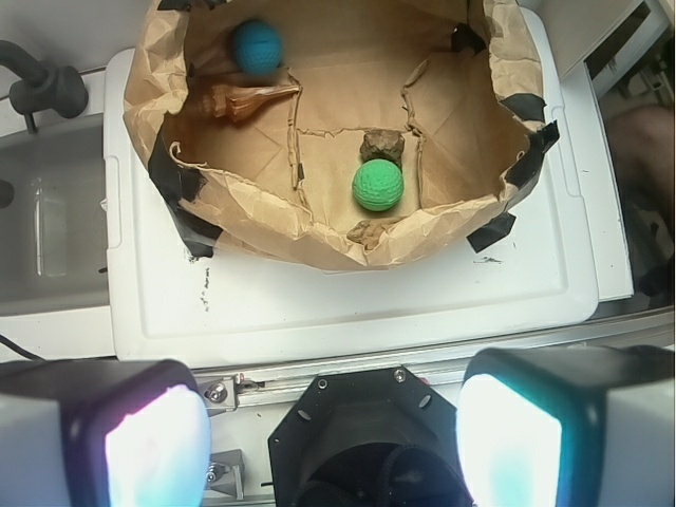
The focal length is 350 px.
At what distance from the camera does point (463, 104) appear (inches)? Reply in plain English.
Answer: Looking through the camera, point (463, 104) is about 12.0 in away.
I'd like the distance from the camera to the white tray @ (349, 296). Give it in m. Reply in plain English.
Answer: In camera coordinates, the white tray @ (349, 296) has a depth of 0.296 m.
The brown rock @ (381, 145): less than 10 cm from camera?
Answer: No
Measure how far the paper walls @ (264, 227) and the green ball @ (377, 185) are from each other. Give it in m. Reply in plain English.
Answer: The Euclidean distance from the paper walls @ (264, 227) to the green ball @ (377, 185) measures 0.122 m.
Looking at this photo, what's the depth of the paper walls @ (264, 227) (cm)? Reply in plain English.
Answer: From the viewpoint of this photo, the paper walls @ (264, 227) is 17.7 cm away.
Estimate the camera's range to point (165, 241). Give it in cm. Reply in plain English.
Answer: Looking through the camera, point (165, 241) is about 30.5 cm away.
